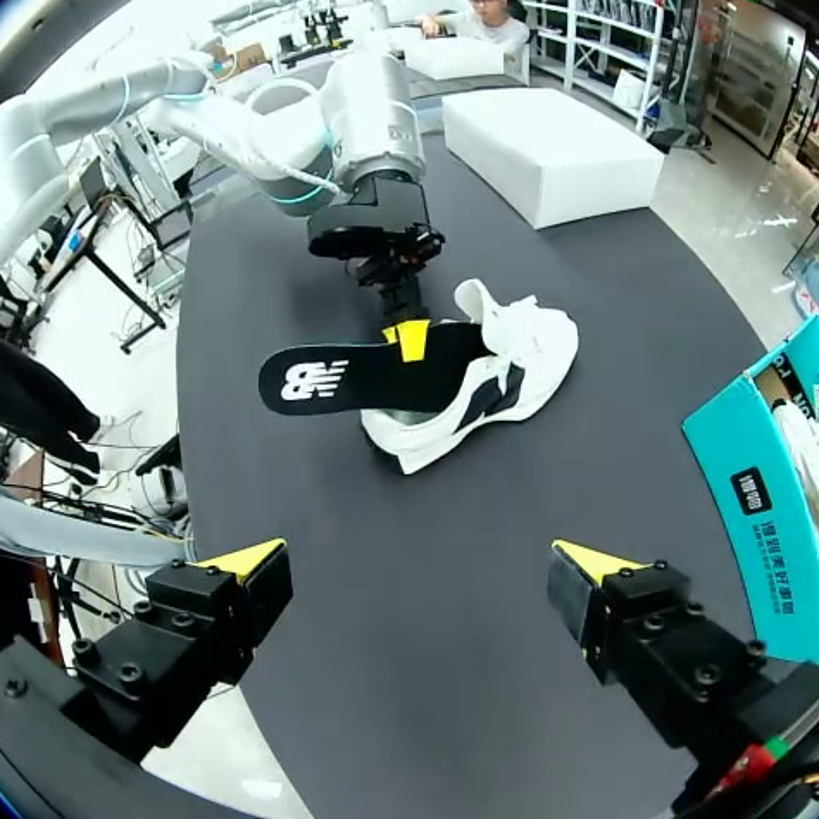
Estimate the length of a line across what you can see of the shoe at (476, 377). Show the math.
True span ≈ 25.0 cm
Edge pixels: (403, 472), (535, 302)
Span in the image = √((535 - 403)² + (472 - 302)²) = 215 px
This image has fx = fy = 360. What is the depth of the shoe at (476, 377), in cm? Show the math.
Depth = focal length · true span / span in the image = 360 · 25.0 / 215 = 41.9 cm
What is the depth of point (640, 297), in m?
0.481
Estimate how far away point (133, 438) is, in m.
1.422
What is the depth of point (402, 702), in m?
0.325
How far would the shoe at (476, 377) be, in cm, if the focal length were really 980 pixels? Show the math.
Depth = focal length · true span / span in the image = 980 · 25.0 / 215 = 114.0 cm
